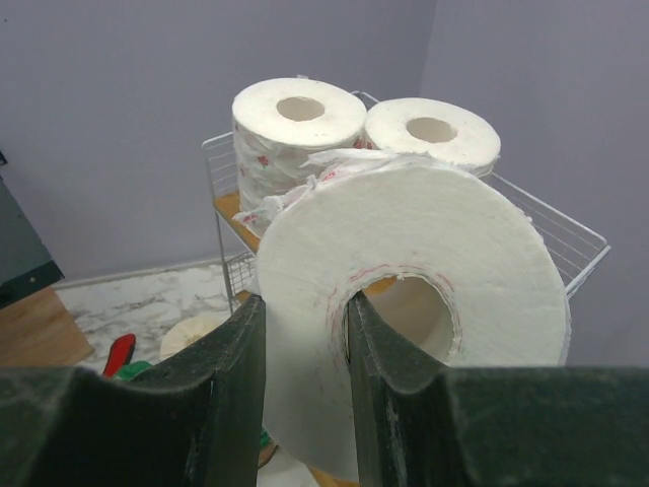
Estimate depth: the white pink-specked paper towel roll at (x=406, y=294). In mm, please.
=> 140 mm.
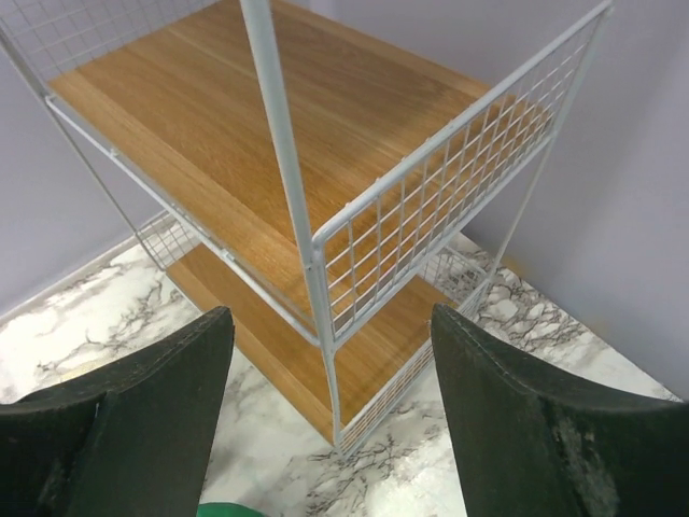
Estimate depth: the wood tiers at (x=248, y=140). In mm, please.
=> 246 mm.
